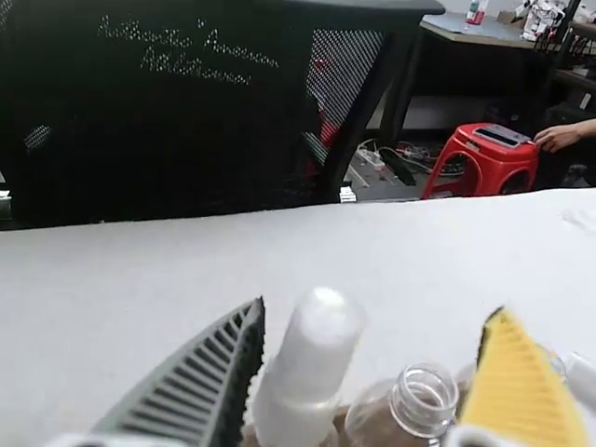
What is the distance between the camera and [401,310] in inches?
12.03

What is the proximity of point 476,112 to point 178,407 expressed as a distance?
219.2 cm

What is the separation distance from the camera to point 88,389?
220 mm

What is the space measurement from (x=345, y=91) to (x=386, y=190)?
121.8 centimetres

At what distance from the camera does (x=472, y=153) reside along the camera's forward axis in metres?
1.346

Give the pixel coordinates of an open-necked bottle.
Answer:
(419,401)

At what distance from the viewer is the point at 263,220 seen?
1.138ft

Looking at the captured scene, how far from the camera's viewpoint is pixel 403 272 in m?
0.336

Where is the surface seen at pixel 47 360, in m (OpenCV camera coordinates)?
(-0.128, 0.076, 0.227)

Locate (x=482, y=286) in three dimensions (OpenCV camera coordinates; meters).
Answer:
(0.157, 0.054, 0.344)

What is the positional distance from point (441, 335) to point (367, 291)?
5.9 centimetres

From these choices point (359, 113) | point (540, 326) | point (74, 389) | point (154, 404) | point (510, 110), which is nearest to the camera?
point (154, 404)

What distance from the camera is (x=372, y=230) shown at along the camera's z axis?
36.8 cm

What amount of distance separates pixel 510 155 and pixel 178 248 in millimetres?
1254

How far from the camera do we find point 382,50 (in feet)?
1.492

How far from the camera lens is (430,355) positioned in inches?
11.14

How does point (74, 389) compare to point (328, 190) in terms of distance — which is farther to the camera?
point (328, 190)

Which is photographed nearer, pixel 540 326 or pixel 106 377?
pixel 106 377
